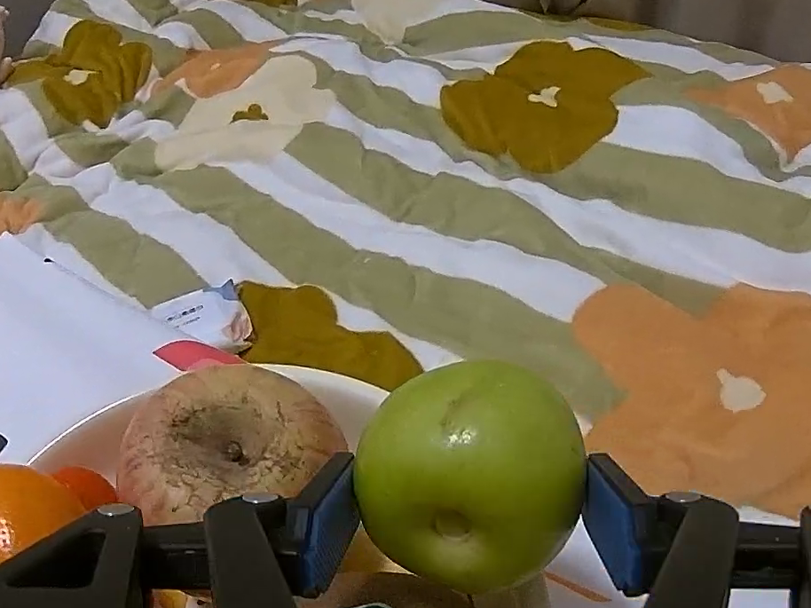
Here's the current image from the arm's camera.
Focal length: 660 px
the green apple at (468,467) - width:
0.045 meters
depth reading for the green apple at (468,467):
0.115 meters
